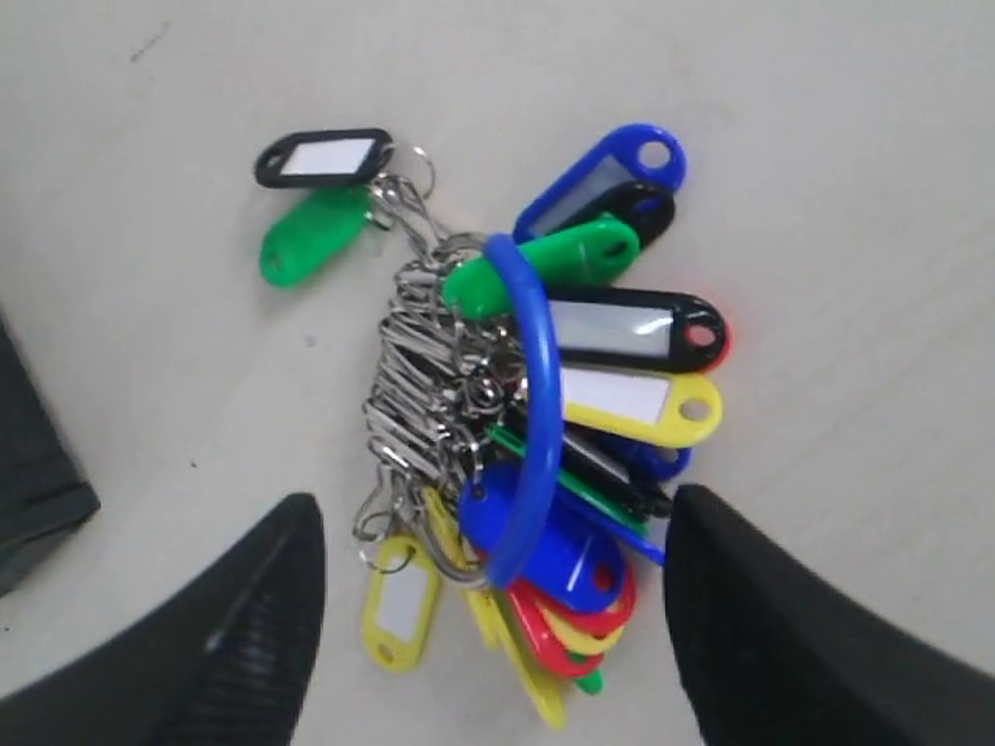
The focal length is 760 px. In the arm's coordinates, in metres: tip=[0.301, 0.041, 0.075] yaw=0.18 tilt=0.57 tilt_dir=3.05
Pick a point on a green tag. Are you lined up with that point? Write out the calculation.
Green tag: pixel (322, 224)
Where the gripper would land: (637, 434)
Offset right in the image ~ -0.107 m
Offset up in the image ~ 0.041 m
Image right, in the arm's axes = (cos(yaw), sin(yaw)) = (cos(0.18), sin(0.18)) = (0.984, 0.179)
Image up, in the arm's axes = (-sin(yaw), cos(yaw)) = (-0.179, 0.984)
Move = offset right * image right + offset up * image up = -0.107 * (0.984, 0.179) + 0.041 * (-0.179, 0.984) = (-0.113, 0.021) m
Target = tip + move = (0.301, 0.041) + (-0.113, 0.021) = (0.188, 0.062) m
Distance to move = sqrt((-0.113)**2 + 0.021**2) = 0.115 m
Lined up (within 0.02 m)? 0.115 >= 0.02, so no
